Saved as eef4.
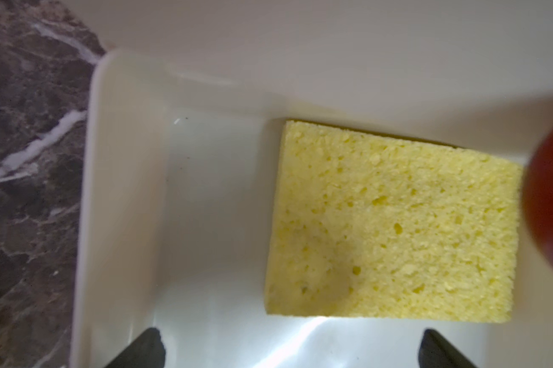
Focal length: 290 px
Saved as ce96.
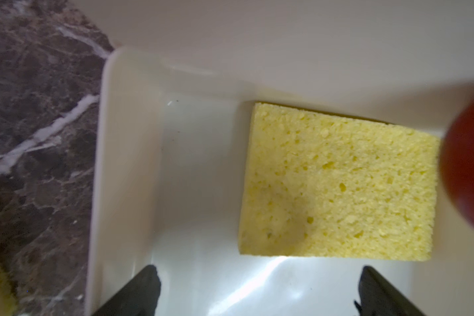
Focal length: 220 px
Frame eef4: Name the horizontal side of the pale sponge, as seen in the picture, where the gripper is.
left
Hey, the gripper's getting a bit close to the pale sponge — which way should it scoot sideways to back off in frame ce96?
left
